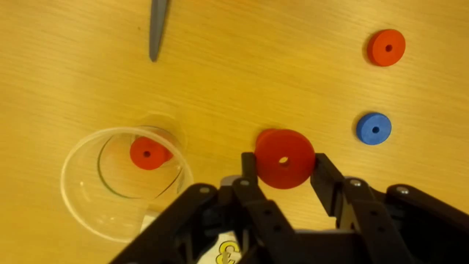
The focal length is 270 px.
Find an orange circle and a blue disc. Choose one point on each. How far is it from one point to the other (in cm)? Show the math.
Orange circle: pixel (386, 44), depth: about 27.3 cm
Blue disc: pixel (373, 125), depth: about 30.1 cm
Gap in the image plane: about 8.2 cm
Depth gap = 30.1 - 27.3 = 2.8 cm
Distance = sqrt(gap in the image plane^2 + depth gap^2) = sqrt(8.2^2 + 2.8^2) = 8.7 cm
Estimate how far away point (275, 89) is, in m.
0.290
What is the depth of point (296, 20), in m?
0.270
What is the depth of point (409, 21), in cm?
27.6
